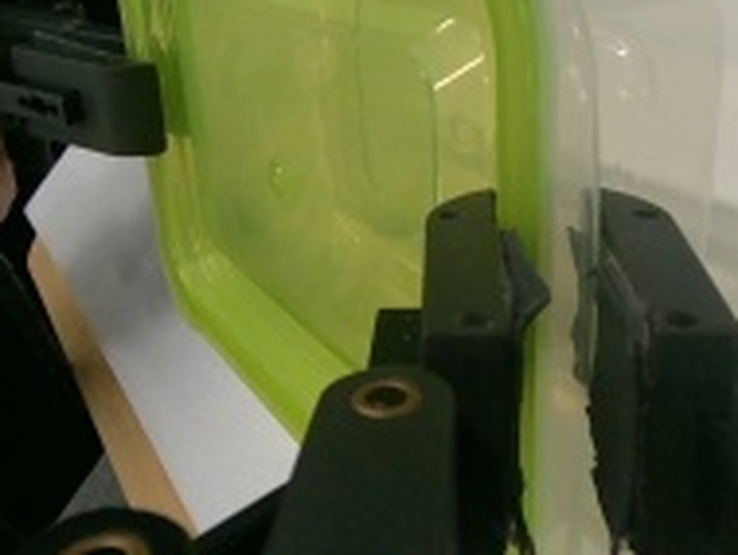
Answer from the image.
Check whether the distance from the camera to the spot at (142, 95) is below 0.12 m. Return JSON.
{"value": false}
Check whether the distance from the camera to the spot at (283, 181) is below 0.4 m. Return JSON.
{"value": true}
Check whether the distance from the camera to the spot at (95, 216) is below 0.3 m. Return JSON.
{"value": false}
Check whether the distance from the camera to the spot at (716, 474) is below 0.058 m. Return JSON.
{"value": false}
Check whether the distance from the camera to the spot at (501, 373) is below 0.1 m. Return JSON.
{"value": true}
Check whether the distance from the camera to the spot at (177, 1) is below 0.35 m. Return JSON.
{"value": true}
